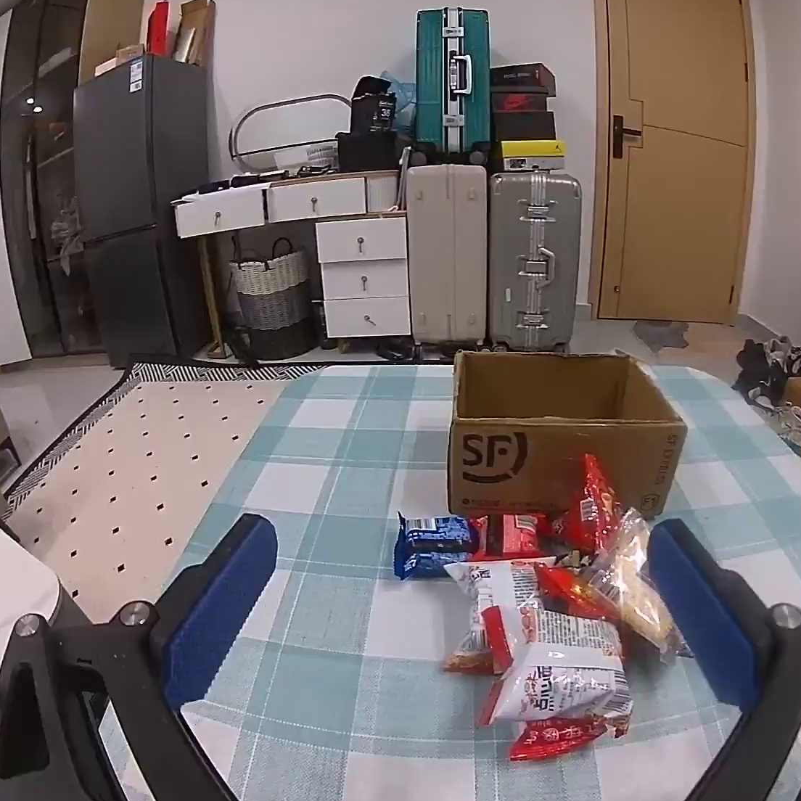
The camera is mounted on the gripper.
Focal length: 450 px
Operator: How wide is the blue cookie packet, for grasping purposes in centimeters?
Robot: 6.6 cm
Operator: How much is the distance from the blue cookie packet located at 428,544 to the cardboard box located at 524,453 in centimeters?
Robot: 10.8 cm
